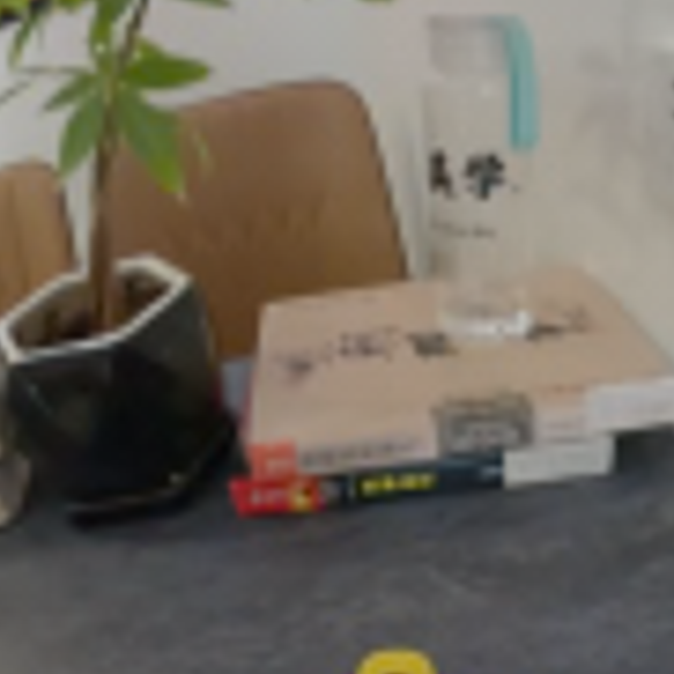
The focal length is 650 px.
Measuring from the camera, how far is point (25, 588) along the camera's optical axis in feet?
1.046

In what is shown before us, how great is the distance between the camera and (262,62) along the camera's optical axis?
1.272 metres

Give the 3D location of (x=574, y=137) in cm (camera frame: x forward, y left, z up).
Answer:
(42.5, -16.4, 14.7)

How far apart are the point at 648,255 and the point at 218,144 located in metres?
0.660

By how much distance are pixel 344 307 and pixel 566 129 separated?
0.678 ft

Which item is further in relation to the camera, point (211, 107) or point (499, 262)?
point (211, 107)

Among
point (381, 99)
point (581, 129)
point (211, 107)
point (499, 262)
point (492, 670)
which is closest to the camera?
point (492, 670)

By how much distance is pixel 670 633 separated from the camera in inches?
9.28

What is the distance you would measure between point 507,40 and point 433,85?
0.155 feet

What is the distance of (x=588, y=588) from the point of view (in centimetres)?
26.7

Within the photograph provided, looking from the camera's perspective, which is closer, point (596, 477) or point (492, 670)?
point (492, 670)

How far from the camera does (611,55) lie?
1.132 feet

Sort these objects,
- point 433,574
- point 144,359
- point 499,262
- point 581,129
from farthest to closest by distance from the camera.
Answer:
point 581,129 > point 499,262 > point 144,359 > point 433,574

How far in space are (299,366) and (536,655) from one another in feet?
0.685

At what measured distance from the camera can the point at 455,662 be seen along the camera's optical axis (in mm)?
247

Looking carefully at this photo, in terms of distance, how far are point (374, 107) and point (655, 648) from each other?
116.1 centimetres

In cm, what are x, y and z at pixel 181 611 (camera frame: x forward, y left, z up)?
(29.4, 7.9, -13.3)

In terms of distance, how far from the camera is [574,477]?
1.090 ft

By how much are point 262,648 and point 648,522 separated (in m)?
0.202

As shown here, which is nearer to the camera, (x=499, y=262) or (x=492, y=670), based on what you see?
(x=492, y=670)

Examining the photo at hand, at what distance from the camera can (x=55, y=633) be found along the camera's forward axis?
289 mm

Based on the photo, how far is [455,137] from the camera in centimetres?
31.9

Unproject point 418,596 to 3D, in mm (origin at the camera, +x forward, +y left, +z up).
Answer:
(282, -37, -119)
